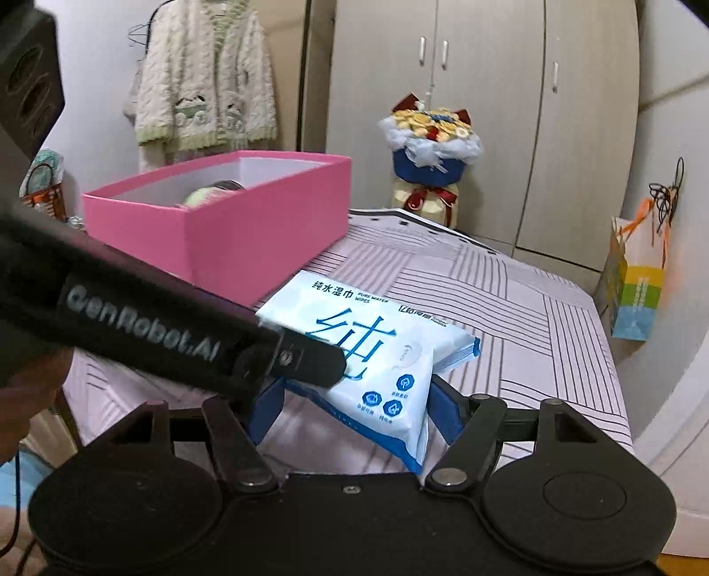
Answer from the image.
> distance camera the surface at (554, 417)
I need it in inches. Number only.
2.9
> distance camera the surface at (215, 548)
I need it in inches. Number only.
1.5
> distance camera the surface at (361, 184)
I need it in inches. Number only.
43.6
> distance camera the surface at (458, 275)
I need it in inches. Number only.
15.2
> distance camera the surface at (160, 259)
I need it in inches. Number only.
8.9
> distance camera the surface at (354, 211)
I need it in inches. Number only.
25.2
